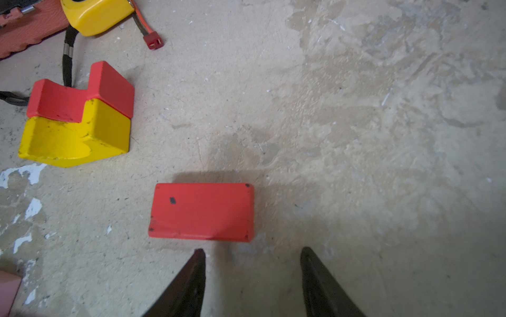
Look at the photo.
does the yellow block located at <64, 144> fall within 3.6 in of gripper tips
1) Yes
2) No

2) No

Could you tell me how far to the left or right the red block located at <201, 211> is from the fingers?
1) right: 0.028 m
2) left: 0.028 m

2) left: 0.028 m

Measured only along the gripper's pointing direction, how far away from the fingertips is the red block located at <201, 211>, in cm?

1.6 cm

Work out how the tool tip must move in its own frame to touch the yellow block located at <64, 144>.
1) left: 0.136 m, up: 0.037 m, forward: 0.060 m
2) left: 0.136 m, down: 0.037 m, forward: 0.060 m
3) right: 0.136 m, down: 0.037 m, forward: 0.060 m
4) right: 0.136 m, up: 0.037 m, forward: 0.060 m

1) left: 0.136 m, up: 0.037 m, forward: 0.060 m

